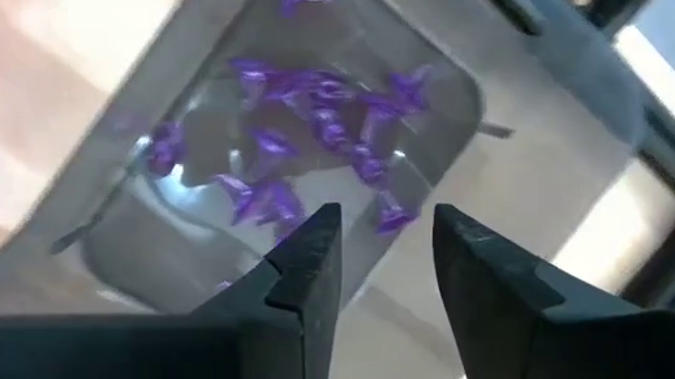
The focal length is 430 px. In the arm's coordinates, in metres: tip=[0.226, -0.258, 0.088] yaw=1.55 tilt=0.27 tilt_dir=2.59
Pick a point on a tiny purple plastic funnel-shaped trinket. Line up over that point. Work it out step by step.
Tiny purple plastic funnel-shaped trinket: at (395, 216)
Going straight down, the gripper lands at: (353, 174)
Gap right in the picture ≈ 0.020 m
Gap up in the picture ≈ -0.021 m
Picture right, in the arm's axes = (cos(yaw), sin(yaw)) = (cos(1.55), sin(1.55)) = (0.021, 1.000)
Picture up, in the arm's axes = (-sin(yaw), cos(yaw)) = (-1.000, 0.021)
Move = gap right * picture right + gap up * picture up = 0.020 * (0.021, 1.000) + (-0.021) * (-1.000, 0.021) = (0.021, 0.020) m
Target = tip + move = (0.226, -0.258) + (0.021, 0.020) = (0.247, -0.238) m
Distance to move = sqrt(0.021^2 + 0.020^2) = 0.029 m
Lined up already (within 0.02 m)? 0.029 >= 0.02, so no
